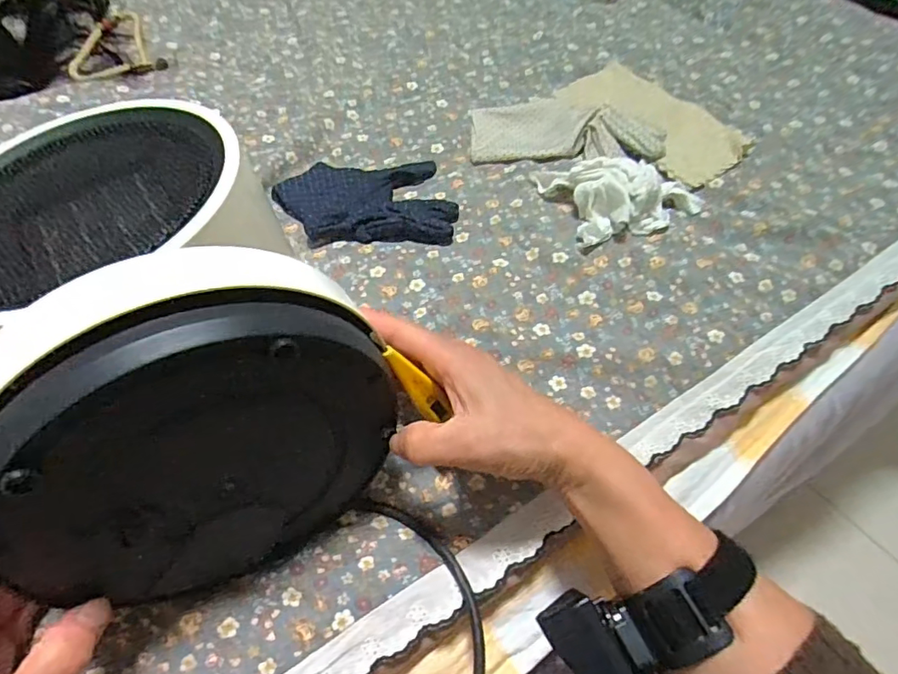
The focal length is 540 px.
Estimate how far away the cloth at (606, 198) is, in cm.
45.1
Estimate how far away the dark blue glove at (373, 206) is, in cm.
47.2
